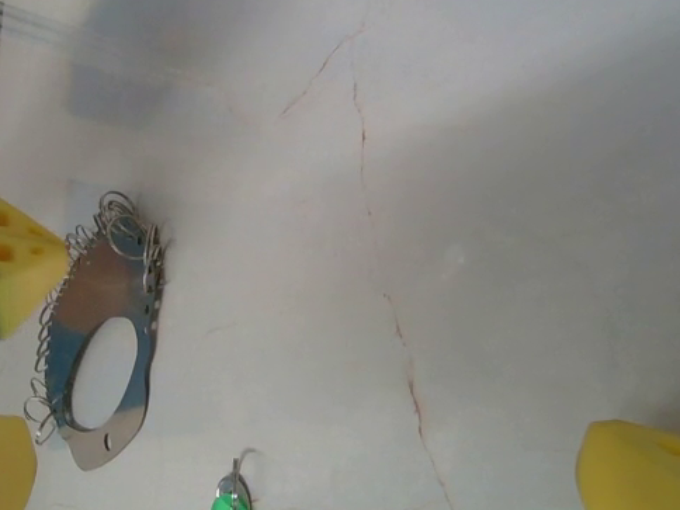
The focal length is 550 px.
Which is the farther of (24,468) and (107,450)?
(107,450)

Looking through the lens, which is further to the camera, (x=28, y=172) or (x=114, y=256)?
(x=28, y=172)

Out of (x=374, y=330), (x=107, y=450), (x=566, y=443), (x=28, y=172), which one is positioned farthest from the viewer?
(x=28, y=172)

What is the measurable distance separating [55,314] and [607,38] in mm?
350

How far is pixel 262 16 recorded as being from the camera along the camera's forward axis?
21.2 centimetres

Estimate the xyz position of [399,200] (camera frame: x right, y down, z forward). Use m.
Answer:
(0.016, -0.015, 0.150)

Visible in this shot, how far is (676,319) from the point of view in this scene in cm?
10.0

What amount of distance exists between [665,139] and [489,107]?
0.04 metres

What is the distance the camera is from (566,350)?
0.371 feet

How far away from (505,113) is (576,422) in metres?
0.07

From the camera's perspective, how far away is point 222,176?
0.726 feet

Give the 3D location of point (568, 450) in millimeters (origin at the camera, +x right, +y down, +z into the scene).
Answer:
(44, 38, 111)

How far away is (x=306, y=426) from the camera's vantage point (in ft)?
0.55

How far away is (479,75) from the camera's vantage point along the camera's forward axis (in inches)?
5.30

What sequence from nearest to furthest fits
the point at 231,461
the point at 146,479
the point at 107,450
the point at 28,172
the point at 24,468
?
the point at 24,468 < the point at 231,461 < the point at 146,479 < the point at 107,450 < the point at 28,172

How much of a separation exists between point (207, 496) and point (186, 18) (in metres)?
0.22

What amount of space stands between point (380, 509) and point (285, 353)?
0.06 meters

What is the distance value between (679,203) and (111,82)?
12.92 inches

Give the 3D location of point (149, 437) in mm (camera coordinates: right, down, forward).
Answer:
(-87, 83, 246)

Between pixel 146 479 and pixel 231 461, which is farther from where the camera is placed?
pixel 146 479

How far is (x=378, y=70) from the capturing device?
16.1 cm

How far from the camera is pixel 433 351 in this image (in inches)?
5.37

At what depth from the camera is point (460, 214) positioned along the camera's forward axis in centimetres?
13.5
